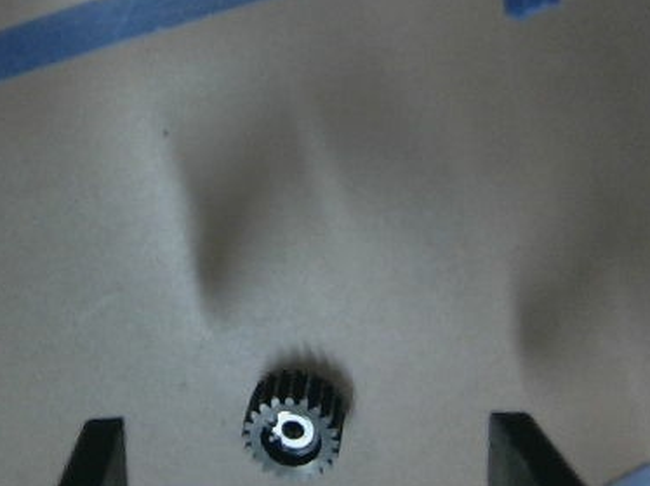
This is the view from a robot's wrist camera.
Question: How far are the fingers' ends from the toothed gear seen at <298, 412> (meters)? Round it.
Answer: 0.02

